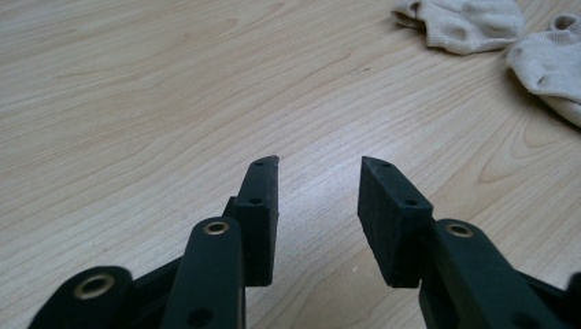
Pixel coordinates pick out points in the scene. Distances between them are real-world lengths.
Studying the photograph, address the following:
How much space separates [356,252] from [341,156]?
5.6 cm

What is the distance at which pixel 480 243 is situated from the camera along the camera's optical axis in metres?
0.066

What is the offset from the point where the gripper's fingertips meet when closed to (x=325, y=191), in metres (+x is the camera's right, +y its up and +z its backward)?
(0.009, -0.007, -0.046)

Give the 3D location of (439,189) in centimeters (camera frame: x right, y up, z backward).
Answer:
(8.0, -1.4, -16.1)

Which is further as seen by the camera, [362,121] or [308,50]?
[308,50]

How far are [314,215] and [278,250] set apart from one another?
0.99 inches

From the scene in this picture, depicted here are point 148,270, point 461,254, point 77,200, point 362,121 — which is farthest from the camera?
point 362,121

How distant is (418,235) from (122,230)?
0.449 feet

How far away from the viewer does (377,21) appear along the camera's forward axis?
257 mm

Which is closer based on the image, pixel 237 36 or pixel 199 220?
pixel 199 220

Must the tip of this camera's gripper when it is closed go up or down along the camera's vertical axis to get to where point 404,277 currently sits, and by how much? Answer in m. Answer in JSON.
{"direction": "down", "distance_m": 0.023}

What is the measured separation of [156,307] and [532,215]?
0.177 m

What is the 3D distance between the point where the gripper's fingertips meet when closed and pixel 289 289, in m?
0.052

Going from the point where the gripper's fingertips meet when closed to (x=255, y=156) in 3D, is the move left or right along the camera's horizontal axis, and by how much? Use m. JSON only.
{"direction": "left", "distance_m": 0.030}

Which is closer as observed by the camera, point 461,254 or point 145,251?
point 461,254

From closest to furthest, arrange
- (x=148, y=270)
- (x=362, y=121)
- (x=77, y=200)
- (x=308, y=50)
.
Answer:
(x=148, y=270) < (x=77, y=200) < (x=362, y=121) < (x=308, y=50)

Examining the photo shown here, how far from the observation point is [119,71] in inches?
8.47

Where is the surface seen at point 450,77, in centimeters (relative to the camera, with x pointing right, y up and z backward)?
(11.6, 6.3, -21.4)

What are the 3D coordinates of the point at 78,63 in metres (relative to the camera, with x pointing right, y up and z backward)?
(-0.158, 0.075, -0.220)

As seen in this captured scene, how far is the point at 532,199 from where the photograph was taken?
0.514 feet

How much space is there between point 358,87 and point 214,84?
0.330 ft

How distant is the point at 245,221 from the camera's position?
0.076 metres

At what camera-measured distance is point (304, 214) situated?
0.152 meters

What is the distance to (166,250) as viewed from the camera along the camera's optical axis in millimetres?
141

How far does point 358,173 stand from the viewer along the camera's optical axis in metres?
0.166

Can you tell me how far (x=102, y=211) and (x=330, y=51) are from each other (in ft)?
0.616

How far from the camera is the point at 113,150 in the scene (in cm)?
17.5
